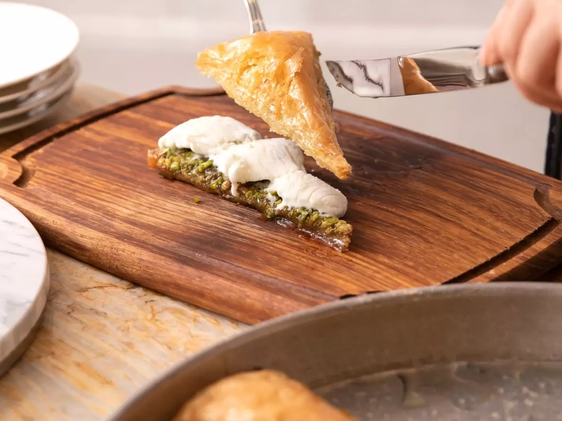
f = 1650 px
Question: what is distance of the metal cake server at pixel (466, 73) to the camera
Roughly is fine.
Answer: 0.95 m

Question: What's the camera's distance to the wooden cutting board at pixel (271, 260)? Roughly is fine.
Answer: 0.97 m

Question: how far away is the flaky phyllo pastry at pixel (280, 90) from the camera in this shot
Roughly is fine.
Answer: 1.10 m

